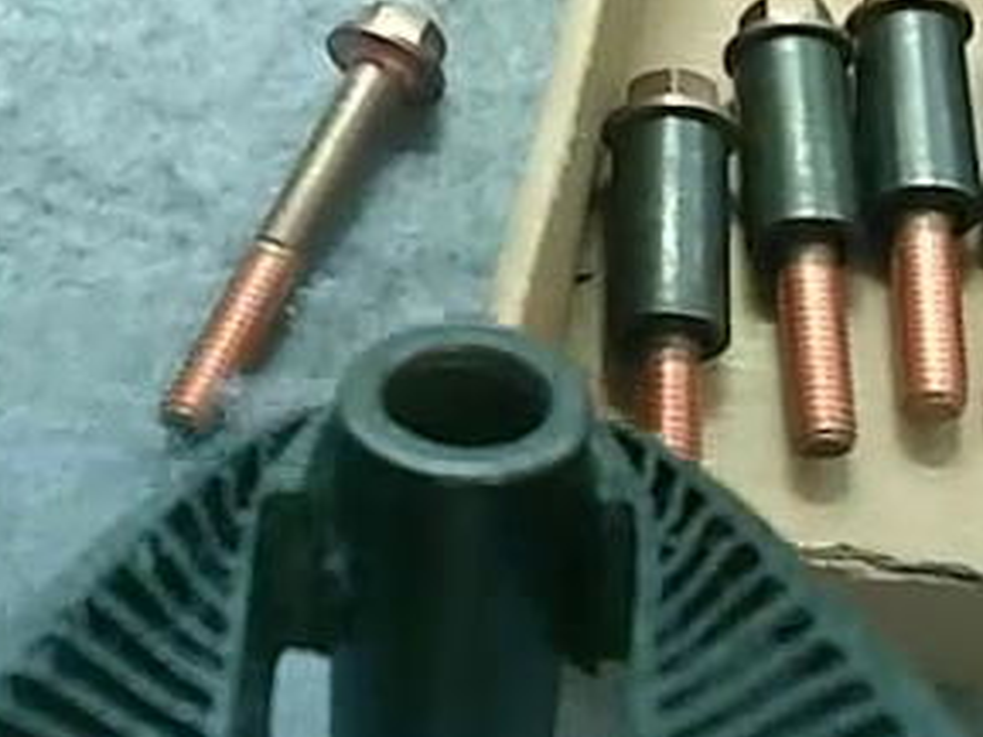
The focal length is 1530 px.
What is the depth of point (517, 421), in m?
0.12
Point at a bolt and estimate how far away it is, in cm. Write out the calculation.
Pixel: (387, 49)
Edge pixels: (194, 338), (424, 8)
Span in the image = √((424 - 194)² + (338 - 8)²) = 402 px
Real span ≈ 6.3 cm
Distance from the camera = focal length · real span / span in the image = 1530 · 6.3 / 402 = 24.0 cm
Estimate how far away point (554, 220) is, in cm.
19.2
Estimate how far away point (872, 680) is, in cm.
9.2
